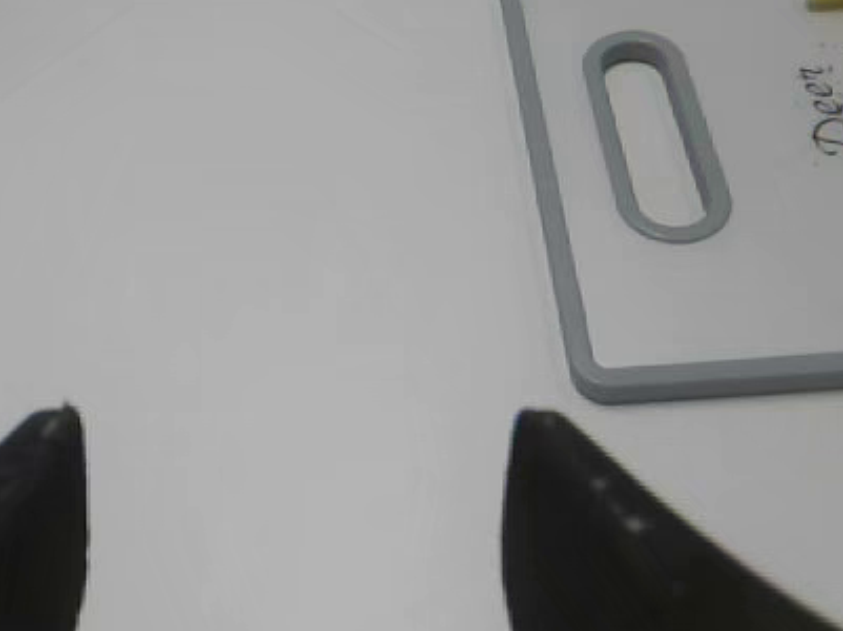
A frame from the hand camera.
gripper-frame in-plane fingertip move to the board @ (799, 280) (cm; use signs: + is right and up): [18, -8]
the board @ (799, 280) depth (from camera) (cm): 37
